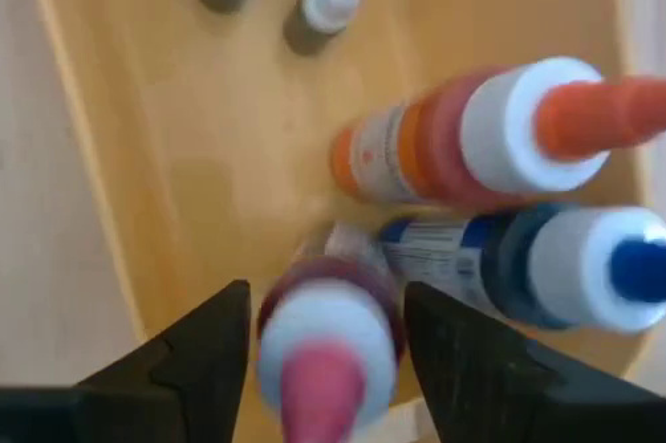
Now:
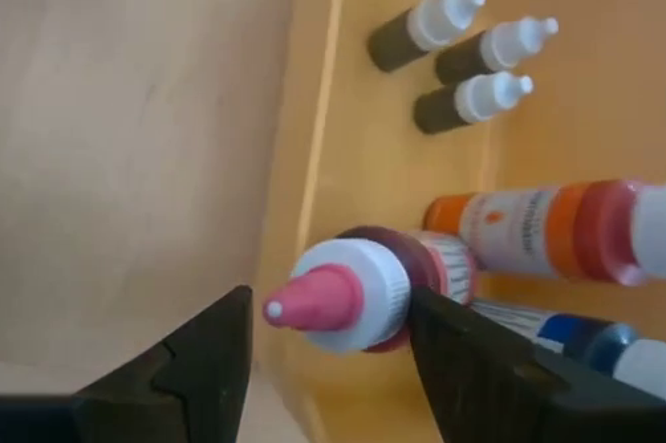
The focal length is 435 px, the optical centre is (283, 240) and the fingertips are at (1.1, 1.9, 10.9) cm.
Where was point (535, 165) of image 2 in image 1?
[447, 39]
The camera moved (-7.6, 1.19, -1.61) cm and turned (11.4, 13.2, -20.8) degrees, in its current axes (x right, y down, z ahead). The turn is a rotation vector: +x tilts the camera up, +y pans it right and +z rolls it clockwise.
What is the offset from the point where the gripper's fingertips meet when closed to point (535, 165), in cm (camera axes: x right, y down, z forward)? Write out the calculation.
Same point in image 1: (447, 39)
Lens distortion: small
Corrected for the turn = (447, 39) rotated by (-11.4, -13.2, 20.8) degrees = (374, 189)
Parallax in x = 374 − 535 = -161 px
Pixels from centre = 374 − 283 = 91 px
Depth = (focal length × move right − pixels from centre × move ahead) ÷ parallax = (435 × (-7.6) − 91 × (-1.61)) ÷ (-161) = (-3306 − (-146.51)) ÷ (-161) = -3159.49 ÷ (-161) = 19.6 cm
Right of the camera = (x − centre x) × depth ÷ focal length = (535 − 283) × 19.6 ÷ 435 = 11.4 cm
Down from the camera = (y − centre y) × depth ÷ focal length = (165 − 240) × 19.6 ÷ 435 = -3.4 cm
Offset = (right, down, depth) − fingertips = (11.4, -3.4, 19.6) − (1.1, 1.9, 10.9) = (10.3, -5.3, 8.7) cm
Would the fingertips close on that exact spot? no
